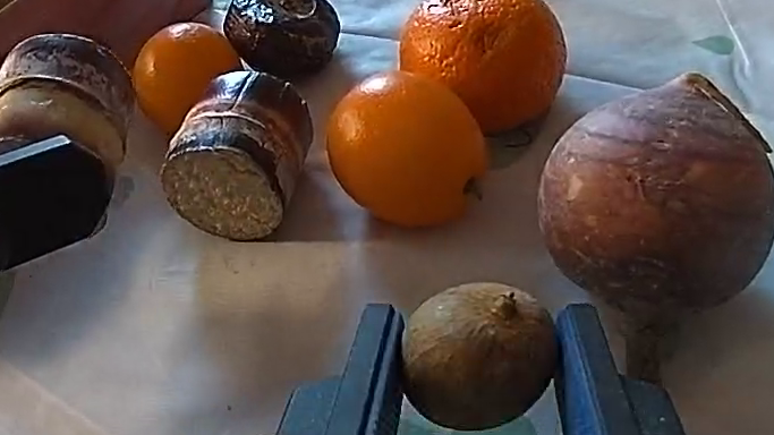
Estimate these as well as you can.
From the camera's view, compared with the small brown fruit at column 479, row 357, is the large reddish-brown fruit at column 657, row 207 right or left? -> right
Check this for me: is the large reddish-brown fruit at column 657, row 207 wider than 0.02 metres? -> yes
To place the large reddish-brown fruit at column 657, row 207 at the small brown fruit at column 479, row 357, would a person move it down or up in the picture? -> down
